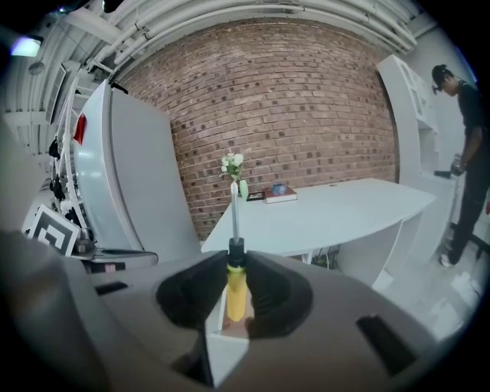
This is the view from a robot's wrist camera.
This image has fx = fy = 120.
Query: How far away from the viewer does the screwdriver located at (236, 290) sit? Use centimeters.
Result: About 9.8 cm
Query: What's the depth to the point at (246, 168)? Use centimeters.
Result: About 82.2 cm
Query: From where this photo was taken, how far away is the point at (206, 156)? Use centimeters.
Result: About 82.4 cm
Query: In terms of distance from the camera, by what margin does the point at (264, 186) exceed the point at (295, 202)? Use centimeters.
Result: About 27.8 cm
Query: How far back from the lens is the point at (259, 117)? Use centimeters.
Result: About 72.2 cm
